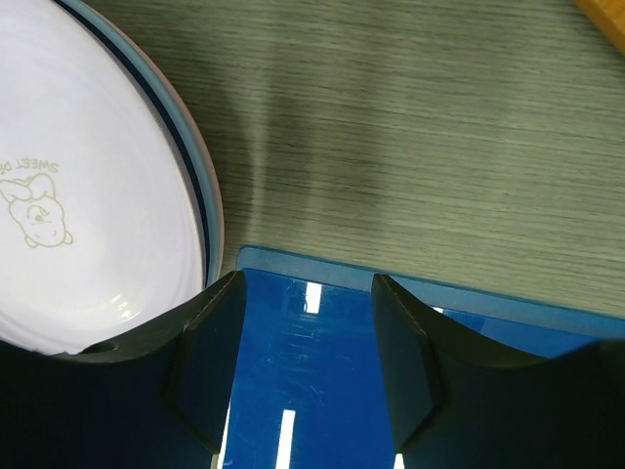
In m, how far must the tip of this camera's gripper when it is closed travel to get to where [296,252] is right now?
0.05

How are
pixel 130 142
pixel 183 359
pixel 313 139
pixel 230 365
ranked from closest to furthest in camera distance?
pixel 183 359 → pixel 230 365 → pixel 130 142 → pixel 313 139

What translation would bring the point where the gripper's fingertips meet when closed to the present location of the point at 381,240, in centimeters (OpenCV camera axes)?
(3.7, -1.5, 4.3)

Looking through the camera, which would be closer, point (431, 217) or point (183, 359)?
point (183, 359)

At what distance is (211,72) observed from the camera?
0.17 meters

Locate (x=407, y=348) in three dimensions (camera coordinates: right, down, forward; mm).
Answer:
(22, 27, 91)

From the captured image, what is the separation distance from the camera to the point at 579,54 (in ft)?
0.50

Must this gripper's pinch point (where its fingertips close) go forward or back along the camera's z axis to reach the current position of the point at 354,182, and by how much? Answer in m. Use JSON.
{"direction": "forward", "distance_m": 0.034}

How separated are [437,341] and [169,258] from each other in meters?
0.13

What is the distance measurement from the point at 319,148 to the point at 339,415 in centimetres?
16.2

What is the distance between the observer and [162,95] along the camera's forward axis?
136 millimetres

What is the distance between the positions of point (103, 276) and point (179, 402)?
0.14m

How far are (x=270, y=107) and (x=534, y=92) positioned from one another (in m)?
0.11

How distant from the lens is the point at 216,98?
0.18 metres

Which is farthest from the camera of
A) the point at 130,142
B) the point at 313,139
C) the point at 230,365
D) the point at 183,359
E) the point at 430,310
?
the point at 313,139

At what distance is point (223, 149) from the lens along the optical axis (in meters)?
0.19

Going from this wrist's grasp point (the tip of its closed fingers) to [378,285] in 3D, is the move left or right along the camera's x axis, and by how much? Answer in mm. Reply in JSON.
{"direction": "right", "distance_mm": 25}

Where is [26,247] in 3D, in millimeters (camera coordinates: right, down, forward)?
(-143, 7, 189)

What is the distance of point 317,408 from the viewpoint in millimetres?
234

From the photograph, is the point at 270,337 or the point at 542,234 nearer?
the point at 542,234

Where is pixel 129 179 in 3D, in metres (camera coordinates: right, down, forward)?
(-0.077, -0.023, 0.159)

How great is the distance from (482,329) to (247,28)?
0.19 metres

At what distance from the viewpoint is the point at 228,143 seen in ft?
0.60

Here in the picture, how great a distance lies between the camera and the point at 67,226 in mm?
180

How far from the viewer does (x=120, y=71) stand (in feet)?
0.42

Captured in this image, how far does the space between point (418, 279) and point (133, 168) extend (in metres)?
0.14

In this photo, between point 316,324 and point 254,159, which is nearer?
point 254,159
